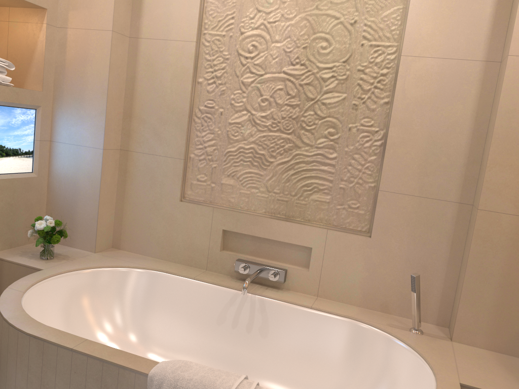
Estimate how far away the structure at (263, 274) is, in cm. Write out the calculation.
Edges: (234, 270), (286, 270)
Real size: about 26.8 cm
Size in pixels = 286 - 234 = 52 px
Focal length: about 450 px
Distance from the camera = focal length * real size / size in pixels = 450 * 26.8 / 52 = 231.9 cm
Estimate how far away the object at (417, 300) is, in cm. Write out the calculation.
Edges: (416, 274), (416, 333)
Real size: about 26.6 cm
Size in pixels = 333 - 274 = 59 px
Distance from the camera = focal length * real size / size in pixels = 450 * 26.6 / 59 = 202.9 cm
